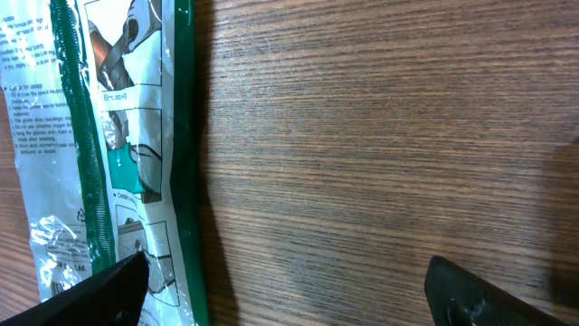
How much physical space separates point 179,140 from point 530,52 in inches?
4.81

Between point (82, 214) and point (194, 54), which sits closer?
point (194, 54)

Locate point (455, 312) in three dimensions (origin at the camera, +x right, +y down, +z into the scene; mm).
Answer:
(47, 42, 80)

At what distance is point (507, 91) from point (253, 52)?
8.7 centimetres

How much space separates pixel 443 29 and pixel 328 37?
0.036 m

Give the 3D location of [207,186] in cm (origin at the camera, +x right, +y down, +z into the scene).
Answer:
(-3.7, 1.1, 13.6)

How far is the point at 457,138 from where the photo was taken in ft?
0.306

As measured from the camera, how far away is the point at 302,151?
11.5cm

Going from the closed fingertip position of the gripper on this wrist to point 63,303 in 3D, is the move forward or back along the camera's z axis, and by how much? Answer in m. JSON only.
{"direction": "back", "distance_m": 0.033}

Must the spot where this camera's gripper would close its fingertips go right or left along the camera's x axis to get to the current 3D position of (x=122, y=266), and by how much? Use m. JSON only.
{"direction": "left", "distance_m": 0.046}

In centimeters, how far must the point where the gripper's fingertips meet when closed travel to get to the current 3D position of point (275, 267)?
3.7

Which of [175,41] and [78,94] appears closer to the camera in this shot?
[175,41]

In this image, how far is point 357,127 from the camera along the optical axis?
10.5 centimetres

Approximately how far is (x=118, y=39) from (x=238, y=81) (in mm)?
56

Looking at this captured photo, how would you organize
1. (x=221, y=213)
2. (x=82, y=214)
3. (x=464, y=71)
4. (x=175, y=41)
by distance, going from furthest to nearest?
(x=82, y=214), (x=221, y=213), (x=175, y=41), (x=464, y=71)

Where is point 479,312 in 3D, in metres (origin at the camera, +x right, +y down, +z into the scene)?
(0.046, 0.036, 0.069)

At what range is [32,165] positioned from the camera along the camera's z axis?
164 mm

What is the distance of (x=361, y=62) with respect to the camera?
10.1 cm

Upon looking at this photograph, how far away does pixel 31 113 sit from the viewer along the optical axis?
15.8 cm

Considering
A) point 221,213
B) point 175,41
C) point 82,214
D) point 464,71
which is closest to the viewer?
point 464,71

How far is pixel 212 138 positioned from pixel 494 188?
0.353 ft

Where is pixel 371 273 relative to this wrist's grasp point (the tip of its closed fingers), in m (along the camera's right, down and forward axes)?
(0.033, 0.008, 0.018)

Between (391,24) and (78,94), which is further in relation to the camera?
(78,94)

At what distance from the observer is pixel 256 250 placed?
13.2 cm

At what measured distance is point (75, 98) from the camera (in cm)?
14.6

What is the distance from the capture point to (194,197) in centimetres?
13.3

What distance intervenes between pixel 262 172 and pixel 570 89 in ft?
0.332
